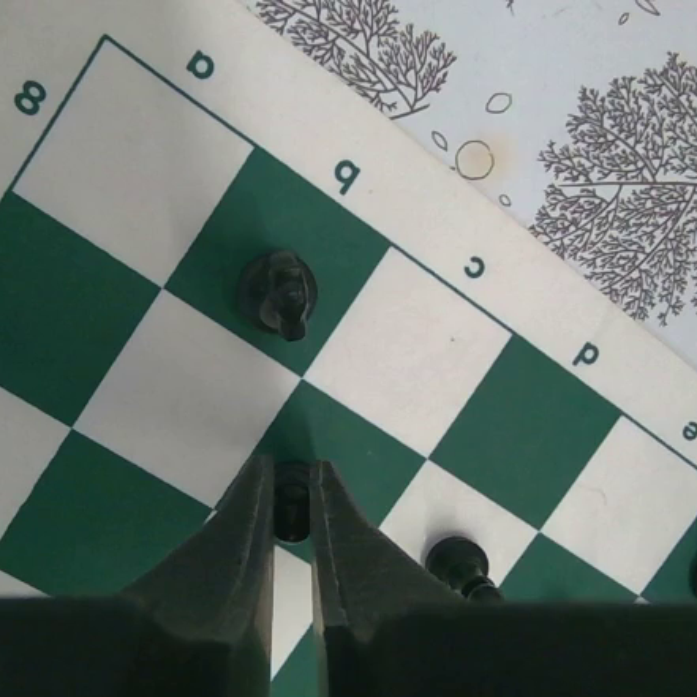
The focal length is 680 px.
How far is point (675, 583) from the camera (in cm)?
18.3
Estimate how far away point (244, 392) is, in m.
0.155
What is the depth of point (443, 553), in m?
0.167
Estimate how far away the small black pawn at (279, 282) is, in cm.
14.9
